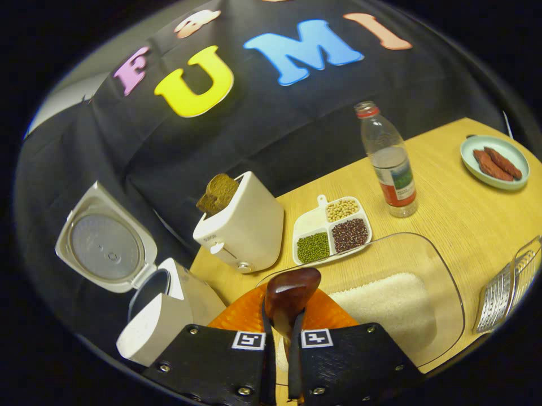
the dark brown wooden spoon near [291, 290] depth estimate	81 mm
the spot at pixel [280, 313] depth estimate	84 mm
the spot at pixel [374, 228] depth estimate	287 mm
the spot at pixel [151, 102] depth estimate	514 mm
